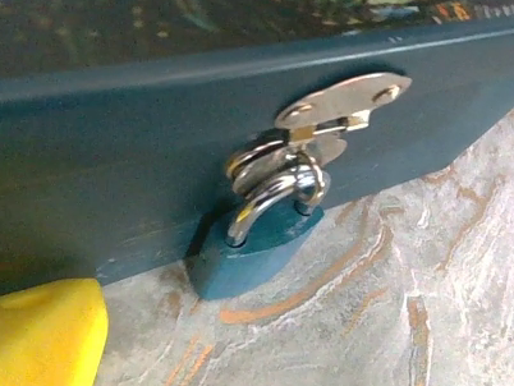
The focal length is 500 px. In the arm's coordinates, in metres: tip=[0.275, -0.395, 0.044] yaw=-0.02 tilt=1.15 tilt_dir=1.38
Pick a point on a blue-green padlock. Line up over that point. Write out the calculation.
Blue-green padlock: pixel (257, 249)
Where the gripper would land: (274, 343)
Error right in the image ≈ -0.012 m
Error up in the image ≈ 0.010 m
Image right, in the arm's axes = (cos(yaw), sin(yaw)) = (cos(-0.02), sin(-0.02)) = (1.000, -0.020)
Image up, in the arm's axes = (-sin(yaw), cos(yaw)) = (0.020, 1.000)
Move = error right * image right + error up * image up = -0.012 * (1.000, -0.020) + 0.010 * (0.020, 1.000) = (-0.012, 0.010) m
Goal = tip + move = (0.275, -0.395) + (-0.012, 0.010) = (0.263, -0.385) m
Length of the move = sqrt((-0.012)^2 + 0.010^2) = 0.016 m
Lined up to begin with (within 0.02 m)? 0.016 < 0.02, so yes
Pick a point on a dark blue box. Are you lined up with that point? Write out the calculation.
Dark blue box: pixel (46, 164)
Where the gripper would land: (274, 343)
Error right in the image ≈ -0.045 m
Error up in the image ≈ 0.000 m
Image right, in the arm's axes = (cos(yaw), sin(yaw)) = (cos(-0.02), sin(-0.02)) = (1.000, -0.020)
Image up, in the arm's axes = (-sin(yaw), cos(yaw)) = (0.020, 1.000)
Move = error right * image right + error up * image up = -0.045 * (1.000, -0.020) + 0.000 * (0.020, 1.000) = (-0.045, 0.001) m
Goal = tip + move = (0.275, -0.395) + (-0.045, 0.001) = (0.230, -0.394) m
Length of the move = sqrt((-0.045)^2 + 0.001^2) = 0.045 m
Lined up (within 0.02 m)? 0.045 >= 0.02, so no
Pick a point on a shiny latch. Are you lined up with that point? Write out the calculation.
Shiny latch: pixel (343, 104)
Where the gripper would land: (274, 343)
Error right in the image ≈ -0.009 m (measured in the arm's xy plane; from this camera angle, the point appears right of the landing spot)
Error up in the image ≈ 0.018 m
Image right, in the arm's axes = (cos(yaw), sin(yaw)) = (cos(-0.02), sin(-0.02)) = (1.000, -0.020)
Image up, in the arm's axes = (-sin(yaw), cos(yaw)) = (0.020, 1.000)
Move = error right * image right + error up * image up = -0.009 * (1.000, -0.020) + 0.018 * (0.020, 1.000) = (-0.009, 0.018) m
Goal = tip + move = (0.275, -0.395) + (-0.009, 0.018) = (0.266, -0.377) m
Length of the move = sqrt((-0.009)^2 + 0.018^2) = 0.02012 m
Lined up (within 0.02 m)? 0.02012 >= 0.02, so no
